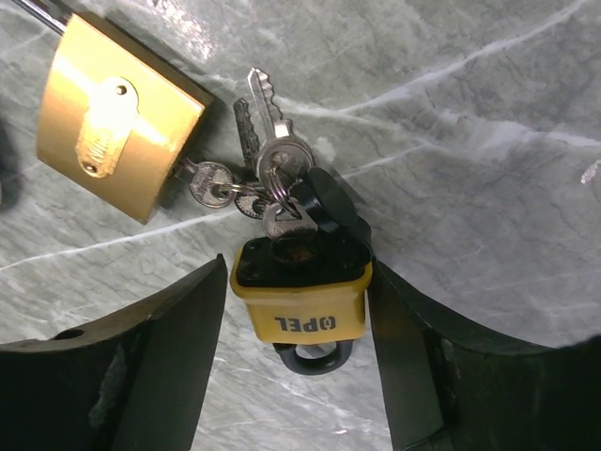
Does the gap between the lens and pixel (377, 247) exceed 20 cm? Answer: no
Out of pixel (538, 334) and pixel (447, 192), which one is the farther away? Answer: pixel (538, 334)
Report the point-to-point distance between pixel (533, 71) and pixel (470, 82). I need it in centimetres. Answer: about 1.7 cm
